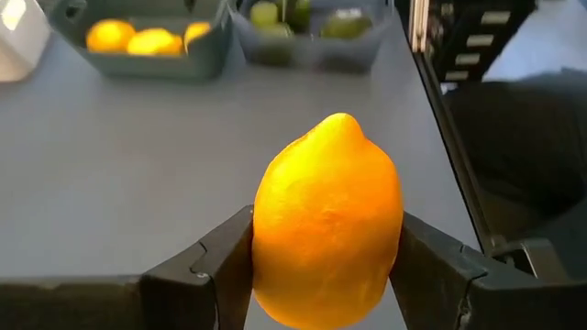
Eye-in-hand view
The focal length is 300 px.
end effector tip to the lemon @ <327, 225> distance (cm)	3.0
